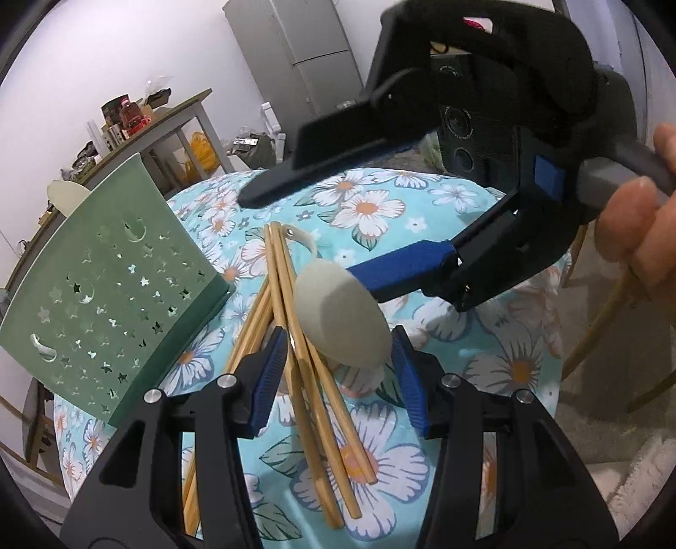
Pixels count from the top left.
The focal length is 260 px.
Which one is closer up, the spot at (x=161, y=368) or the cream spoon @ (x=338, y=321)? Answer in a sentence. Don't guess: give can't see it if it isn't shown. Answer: Of the spot at (x=161, y=368) and the cream spoon @ (x=338, y=321), the shallower in depth is the cream spoon @ (x=338, y=321).
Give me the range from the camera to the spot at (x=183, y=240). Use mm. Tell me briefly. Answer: The depth of the spot at (x=183, y=240) is 148 millimetres.
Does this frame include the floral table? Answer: Yes.
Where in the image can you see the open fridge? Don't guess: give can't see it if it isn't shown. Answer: can't see it
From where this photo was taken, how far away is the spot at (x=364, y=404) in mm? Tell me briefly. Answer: The depth of the spot at (x=364, y=404) is 111 millimetres.
